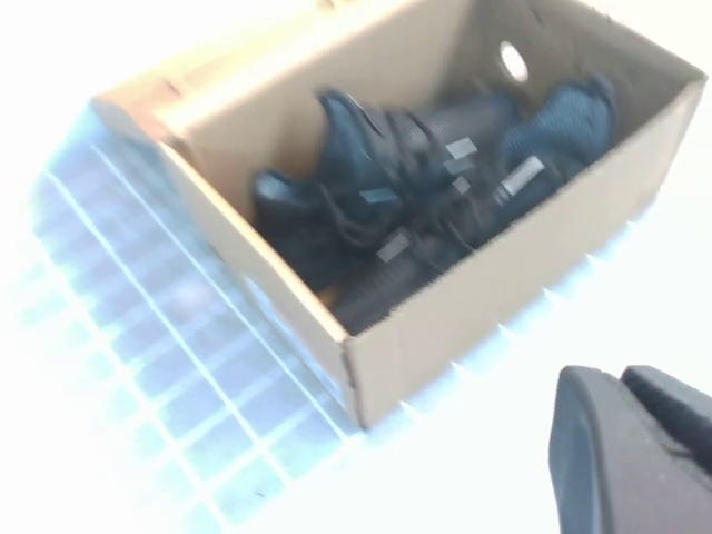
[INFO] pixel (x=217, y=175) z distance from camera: 20 inches.
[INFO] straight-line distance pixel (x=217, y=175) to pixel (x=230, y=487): 9 inches.
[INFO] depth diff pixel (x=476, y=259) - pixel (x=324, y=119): -5 inches.
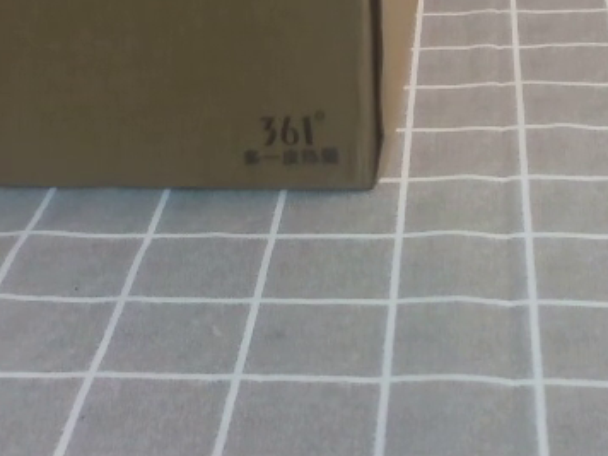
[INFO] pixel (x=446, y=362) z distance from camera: 13 inches.
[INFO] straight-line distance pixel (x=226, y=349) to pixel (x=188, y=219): 3 inches.
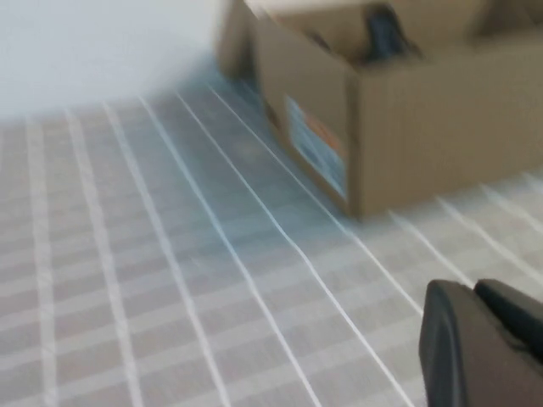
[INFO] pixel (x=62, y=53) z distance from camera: 25 inches.
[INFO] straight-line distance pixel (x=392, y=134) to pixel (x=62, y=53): 17 inches.
